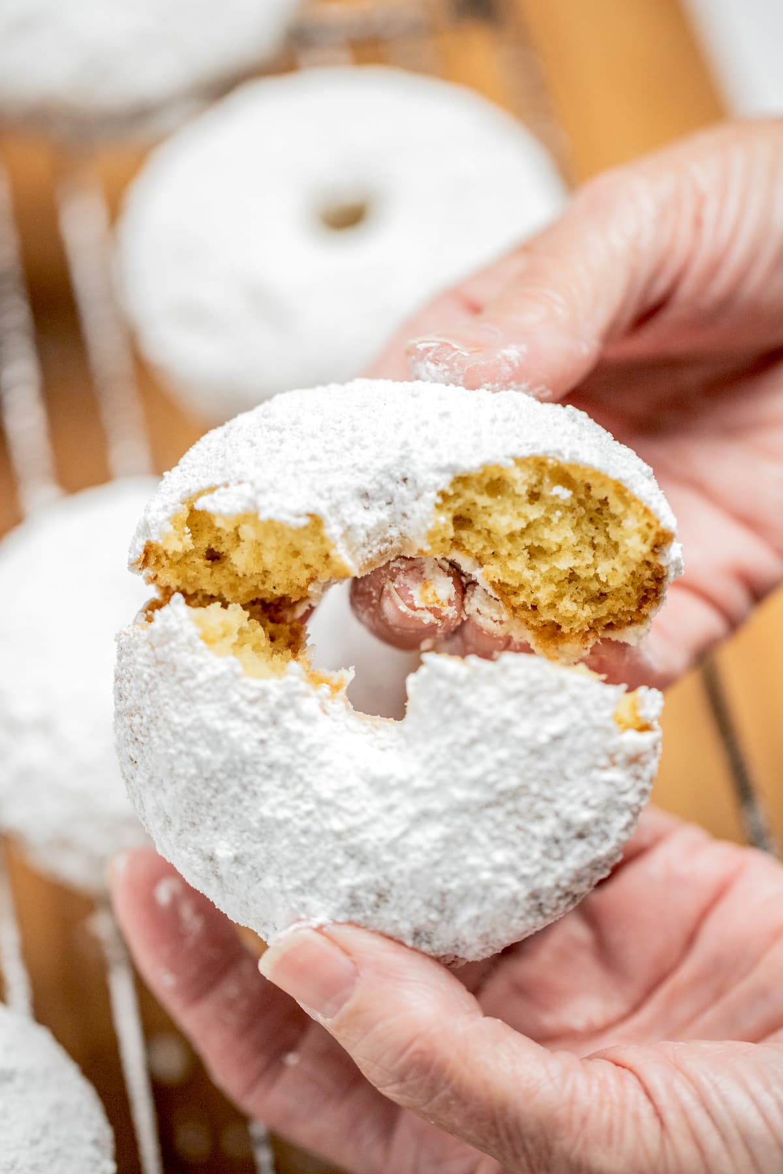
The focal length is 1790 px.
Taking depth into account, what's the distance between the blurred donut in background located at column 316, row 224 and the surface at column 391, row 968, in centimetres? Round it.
17 centimeters
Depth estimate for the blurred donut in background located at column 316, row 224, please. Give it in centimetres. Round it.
32 centimeters
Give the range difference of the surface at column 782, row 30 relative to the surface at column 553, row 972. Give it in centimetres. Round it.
13 centimeters
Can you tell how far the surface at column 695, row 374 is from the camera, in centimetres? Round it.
27 centimeters
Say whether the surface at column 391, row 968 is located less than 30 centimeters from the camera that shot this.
Yes
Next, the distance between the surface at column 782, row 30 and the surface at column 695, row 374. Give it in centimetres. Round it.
13 centimeters
